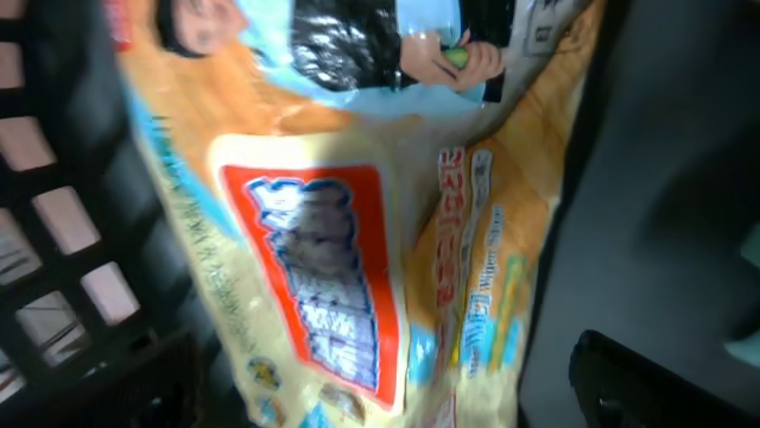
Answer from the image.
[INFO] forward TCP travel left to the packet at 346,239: 1.5 centimetres
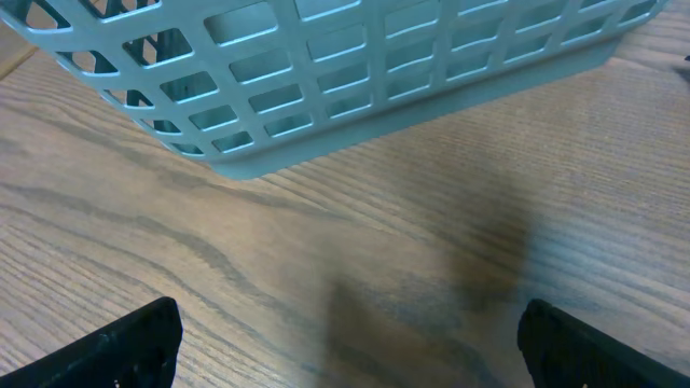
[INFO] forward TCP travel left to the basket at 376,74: 11.5 centimetres
